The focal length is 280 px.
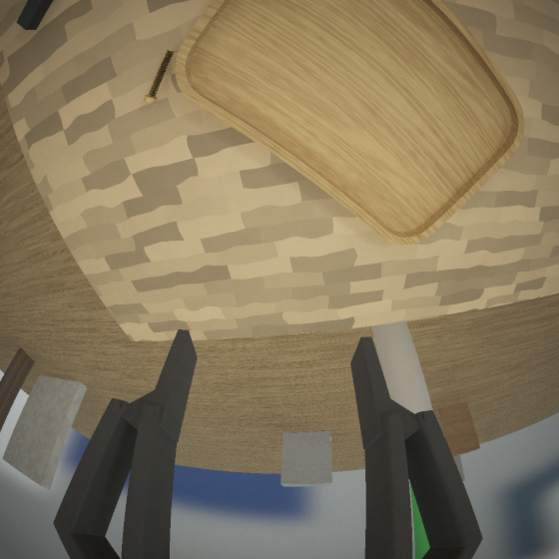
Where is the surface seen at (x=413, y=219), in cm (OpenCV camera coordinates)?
(11.1, -5.0, 20.9)

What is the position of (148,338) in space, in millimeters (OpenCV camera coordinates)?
(-173, 78, 336)

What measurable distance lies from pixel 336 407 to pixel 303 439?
58.1 cm

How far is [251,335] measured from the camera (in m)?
0.316

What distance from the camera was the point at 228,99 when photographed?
15.9cm

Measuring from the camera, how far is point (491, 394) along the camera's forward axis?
6.074ft

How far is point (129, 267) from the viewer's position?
0.850ft

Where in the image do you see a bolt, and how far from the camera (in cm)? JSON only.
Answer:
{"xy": [158, 79], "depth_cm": 14.4}

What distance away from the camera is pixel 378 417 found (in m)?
0.090

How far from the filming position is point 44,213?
919 millimetres

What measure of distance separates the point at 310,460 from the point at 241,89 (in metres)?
2.466

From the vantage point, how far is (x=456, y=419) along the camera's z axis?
71.17 inches

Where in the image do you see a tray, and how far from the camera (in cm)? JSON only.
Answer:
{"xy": [359, 101], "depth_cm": 15.5}

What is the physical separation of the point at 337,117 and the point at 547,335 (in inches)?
90.27

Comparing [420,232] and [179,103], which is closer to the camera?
[179,103]

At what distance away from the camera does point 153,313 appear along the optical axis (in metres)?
0.303

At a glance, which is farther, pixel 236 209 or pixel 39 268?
pixel 39 268

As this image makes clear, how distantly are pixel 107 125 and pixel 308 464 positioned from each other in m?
2.464

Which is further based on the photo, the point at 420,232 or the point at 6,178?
the point at 6,178
